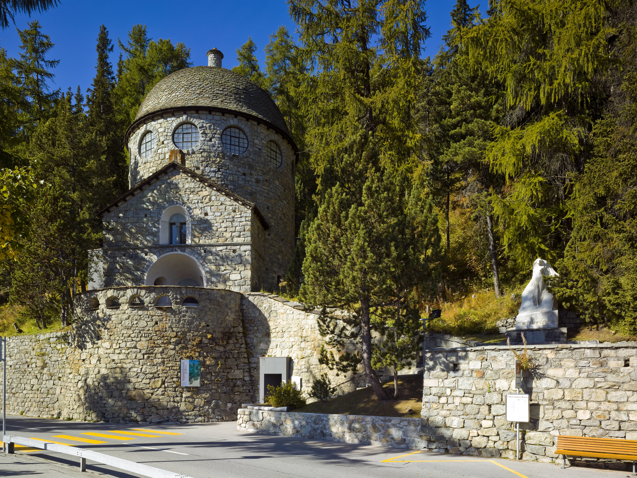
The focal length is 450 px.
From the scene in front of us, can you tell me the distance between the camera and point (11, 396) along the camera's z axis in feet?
58.9

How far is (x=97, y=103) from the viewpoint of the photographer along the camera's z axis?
29.3 m

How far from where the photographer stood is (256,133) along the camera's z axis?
876 inches

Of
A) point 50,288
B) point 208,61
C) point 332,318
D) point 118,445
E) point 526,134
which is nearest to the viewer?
point 118,445

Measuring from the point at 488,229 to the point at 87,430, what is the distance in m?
15.2

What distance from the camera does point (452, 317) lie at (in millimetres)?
15271

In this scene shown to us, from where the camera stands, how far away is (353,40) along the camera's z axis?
1476cm

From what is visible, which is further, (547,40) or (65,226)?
(65,226)

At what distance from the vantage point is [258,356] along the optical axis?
16251mm

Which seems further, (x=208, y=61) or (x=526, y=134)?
(x=208, y=61)

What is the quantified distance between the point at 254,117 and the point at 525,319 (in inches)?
599

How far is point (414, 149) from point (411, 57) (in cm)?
315

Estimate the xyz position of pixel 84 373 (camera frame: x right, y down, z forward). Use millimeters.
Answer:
(-7934, 4545, 15387)

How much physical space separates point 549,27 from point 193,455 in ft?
51.9

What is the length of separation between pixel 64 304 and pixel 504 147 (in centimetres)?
1820

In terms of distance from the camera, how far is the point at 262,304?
658 inches

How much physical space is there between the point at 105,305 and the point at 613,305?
15250mm

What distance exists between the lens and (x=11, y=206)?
10.3m

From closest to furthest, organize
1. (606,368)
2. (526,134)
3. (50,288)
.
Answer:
1. (606,368)
2. (526,134)
3. (50,288)

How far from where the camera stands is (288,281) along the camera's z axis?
16313mm

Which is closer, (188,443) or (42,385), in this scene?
(188,443)

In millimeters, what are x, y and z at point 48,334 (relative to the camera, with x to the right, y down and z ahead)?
(-10194, 3598, 17146)

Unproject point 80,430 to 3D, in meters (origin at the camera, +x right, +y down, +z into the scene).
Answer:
(-6.61, 5.33, 12.64)
